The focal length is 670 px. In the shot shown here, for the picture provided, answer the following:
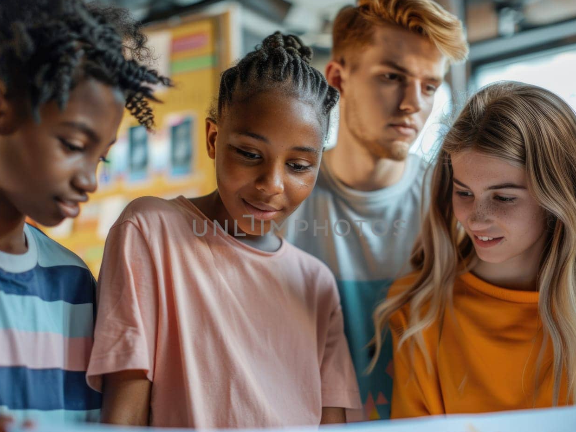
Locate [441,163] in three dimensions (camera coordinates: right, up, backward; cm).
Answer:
(26, 9, -114)

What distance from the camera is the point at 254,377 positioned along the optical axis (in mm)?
907

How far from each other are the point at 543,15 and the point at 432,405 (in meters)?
2.45

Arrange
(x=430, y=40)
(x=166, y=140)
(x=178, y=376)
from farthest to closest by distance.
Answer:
1. (x=166, y=140)
2. (x=430, y=40)
3. (x=178, y=376)

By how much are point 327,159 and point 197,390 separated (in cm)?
61

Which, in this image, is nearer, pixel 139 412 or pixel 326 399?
pixel 139 412

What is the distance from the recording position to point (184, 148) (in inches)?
63.2

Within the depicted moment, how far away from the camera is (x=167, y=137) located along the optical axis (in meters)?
1.65

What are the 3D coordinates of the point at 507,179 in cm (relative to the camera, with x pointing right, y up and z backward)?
(33, 5, -101)

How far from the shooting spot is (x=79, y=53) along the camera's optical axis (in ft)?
2.43

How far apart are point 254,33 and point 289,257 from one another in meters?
1.88

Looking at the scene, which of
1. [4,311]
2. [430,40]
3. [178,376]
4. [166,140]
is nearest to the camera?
[4,311]

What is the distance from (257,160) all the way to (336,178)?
16.2 inches

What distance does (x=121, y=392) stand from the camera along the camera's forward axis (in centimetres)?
83

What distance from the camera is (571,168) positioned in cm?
105

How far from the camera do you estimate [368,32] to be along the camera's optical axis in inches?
49.1

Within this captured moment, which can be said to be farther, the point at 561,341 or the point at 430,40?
the point at 430,40

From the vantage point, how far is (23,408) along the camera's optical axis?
75 centimetres

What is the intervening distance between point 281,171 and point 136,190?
850mm

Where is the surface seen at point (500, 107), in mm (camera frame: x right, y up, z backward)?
(333, 170, -1056)

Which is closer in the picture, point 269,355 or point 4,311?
point 4,311

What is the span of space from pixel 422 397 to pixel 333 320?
19 cm

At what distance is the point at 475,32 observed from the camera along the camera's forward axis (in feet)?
10.3
